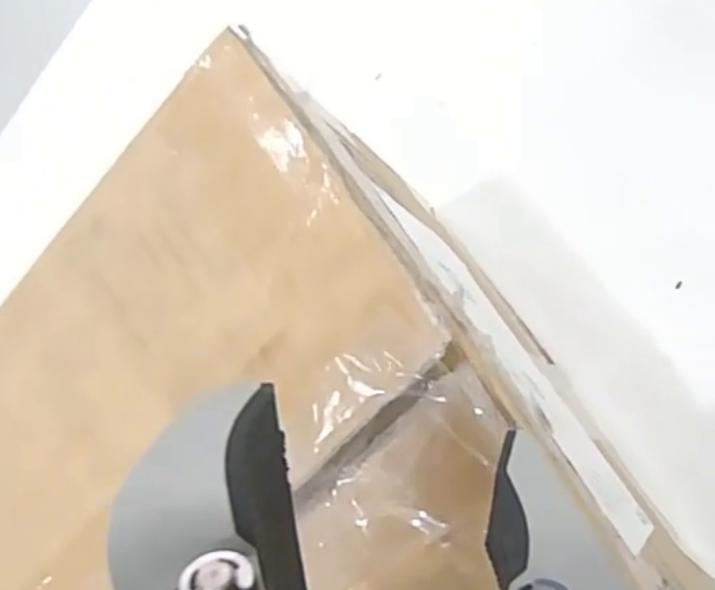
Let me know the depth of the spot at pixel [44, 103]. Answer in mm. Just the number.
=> 493
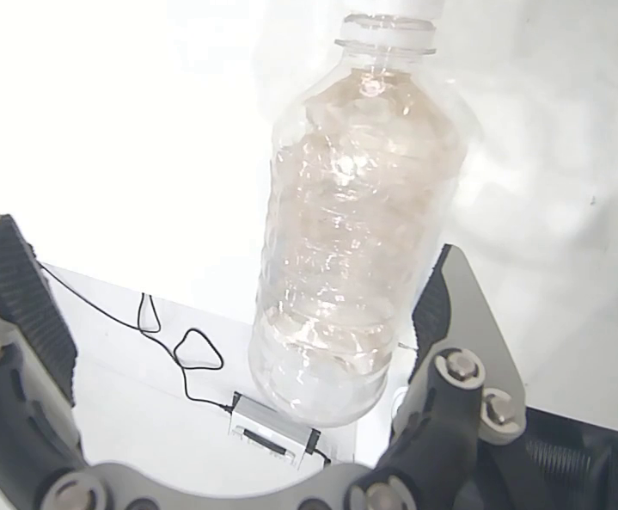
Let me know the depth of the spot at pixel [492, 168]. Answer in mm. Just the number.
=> 178
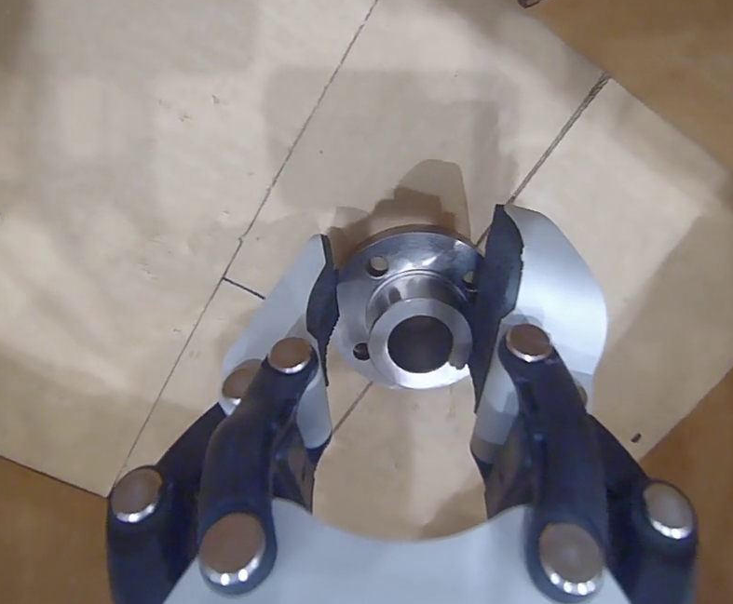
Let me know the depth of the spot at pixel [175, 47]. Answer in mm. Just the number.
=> 109
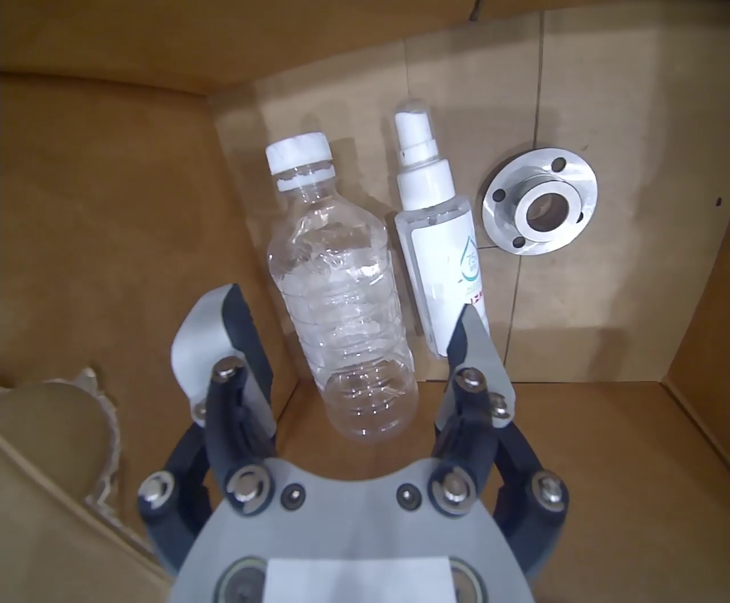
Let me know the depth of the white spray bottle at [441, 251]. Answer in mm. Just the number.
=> 140
